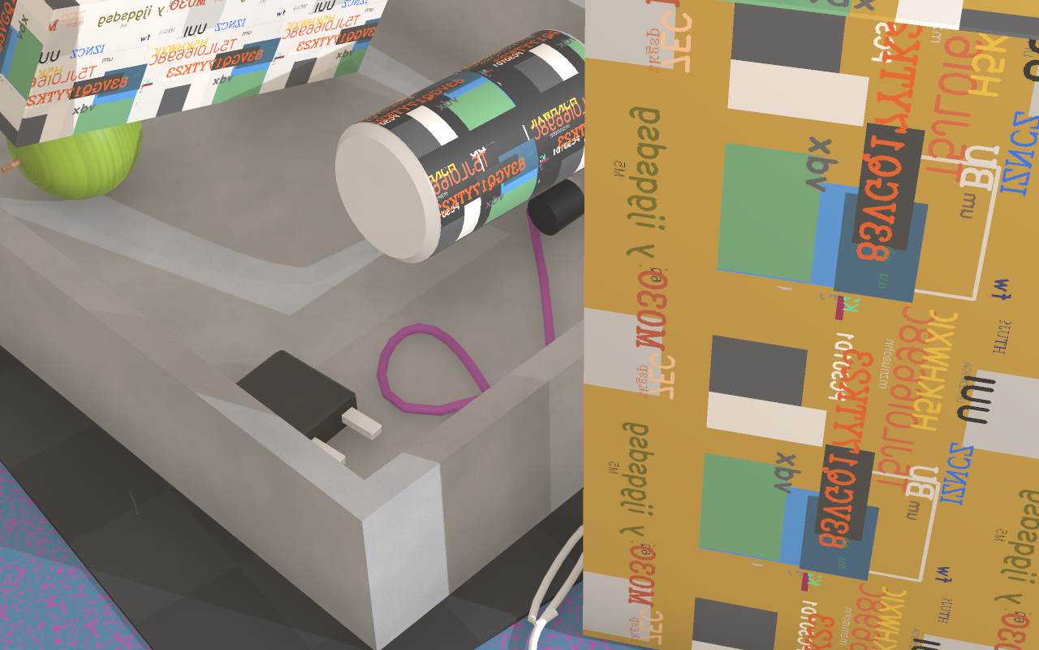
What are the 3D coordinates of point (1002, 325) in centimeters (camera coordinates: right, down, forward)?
(14.4, 0.0, 57.3)

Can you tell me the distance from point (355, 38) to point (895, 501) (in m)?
0.429

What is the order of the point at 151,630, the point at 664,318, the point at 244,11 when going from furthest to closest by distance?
the point at 244,11
the point at 151,630
the point at 664,318

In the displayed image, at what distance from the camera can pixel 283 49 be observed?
917mm

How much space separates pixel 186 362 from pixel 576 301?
0.658 feet

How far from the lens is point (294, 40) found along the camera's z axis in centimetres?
91.8

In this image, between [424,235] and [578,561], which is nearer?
[578,561]

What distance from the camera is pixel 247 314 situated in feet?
2.814

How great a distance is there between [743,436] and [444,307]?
0.254 metres

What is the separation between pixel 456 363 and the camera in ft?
2.730

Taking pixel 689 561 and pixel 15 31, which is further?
pixel 15 31

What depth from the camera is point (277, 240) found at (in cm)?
89.5

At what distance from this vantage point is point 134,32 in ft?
2.721

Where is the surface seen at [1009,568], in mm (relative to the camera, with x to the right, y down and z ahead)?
(164, 81, 643)

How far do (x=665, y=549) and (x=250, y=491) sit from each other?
163 millimetres

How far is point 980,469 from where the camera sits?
61.5 cm

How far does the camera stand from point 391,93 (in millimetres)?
977
